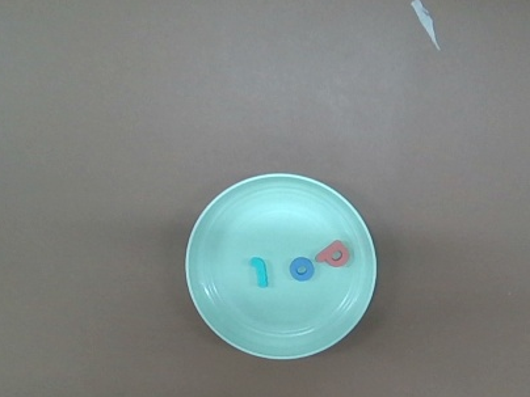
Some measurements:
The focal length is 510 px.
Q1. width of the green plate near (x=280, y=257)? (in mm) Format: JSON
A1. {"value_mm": 197}

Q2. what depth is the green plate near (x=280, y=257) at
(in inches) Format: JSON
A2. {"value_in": 21.6}

